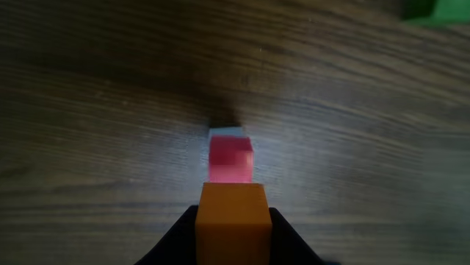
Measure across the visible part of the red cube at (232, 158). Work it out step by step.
Real size ≈ 2.6 cm
Endpoints: (208, 158), (252, 158)
Size in the image = 252 − 208 = 44 px
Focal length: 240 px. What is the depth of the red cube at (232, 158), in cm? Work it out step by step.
Distance = focal length × real size ÷ size in the image = 240 × 2.6 ÷ 44 = 14.2 cm
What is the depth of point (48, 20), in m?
0.16
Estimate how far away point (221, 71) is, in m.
0.17
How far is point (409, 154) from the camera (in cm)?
19.7
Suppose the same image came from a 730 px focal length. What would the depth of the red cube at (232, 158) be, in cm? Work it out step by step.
Distance = focal length × real size ÷ size in the image = 730 × 2.6 ÷ 44 = 43.1 cm
